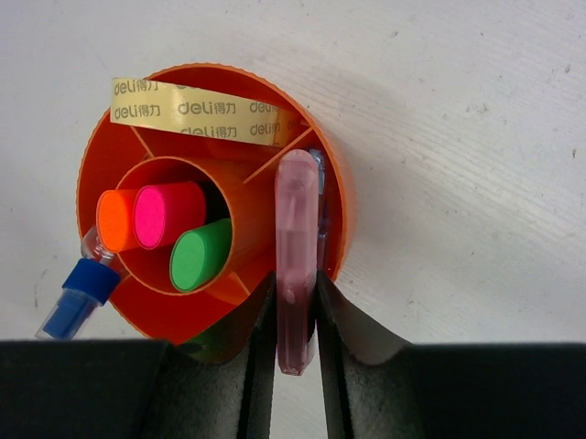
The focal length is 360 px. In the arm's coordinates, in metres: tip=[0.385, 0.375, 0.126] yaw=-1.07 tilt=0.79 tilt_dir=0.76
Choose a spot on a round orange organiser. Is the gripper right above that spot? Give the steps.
Round orange organiser: pixel (129, 157)
Where the gripper would land: (338, 231)
Gap right in the picture ≈ -0.108 m
Gap up in the picture ≈ 0.049 m
Picture right, in the arm's axes = (cos(yaw), sin(yaw)) = (cos(-1.07), sin(-1.07)) = (0.480, -0.877)
Picture up, in the arm's axes = (-sin(yaw), cos(yaw)) = (0.877, 0.480)
Move = gap right * picture right + gap up * picture up = -0.108 * (0.480, -0.877) + 0.049 * (0.877, 0.480) = (-0.009, 0.118) m
New position = tip + move = (0.385, 0.375) + (-0.009, 0.118) = (0.376, 0.493) m
Distance to move = sqrt((-0.009)^2 + 0.118^2) = 0.118 m
Lined up (within 0.02 m)? 0.118 >= 0.02, so no
